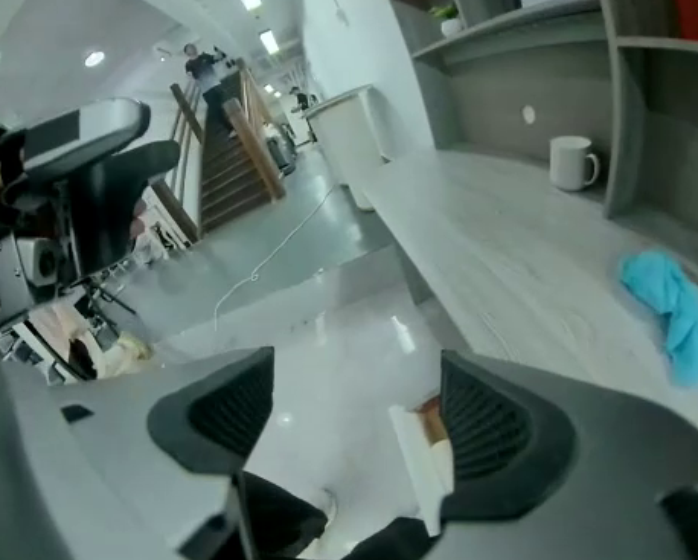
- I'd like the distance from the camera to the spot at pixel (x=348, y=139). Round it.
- About 1.2m.
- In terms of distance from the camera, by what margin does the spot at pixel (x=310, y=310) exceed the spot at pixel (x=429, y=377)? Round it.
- by 0.5m
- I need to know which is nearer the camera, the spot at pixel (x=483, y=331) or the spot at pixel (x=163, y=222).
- The spot at pixel (x=483, y=331) is closer to the camera.
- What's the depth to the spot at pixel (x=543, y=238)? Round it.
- 0.3m.
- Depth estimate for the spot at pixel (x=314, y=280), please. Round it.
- Depth: 1.3m.
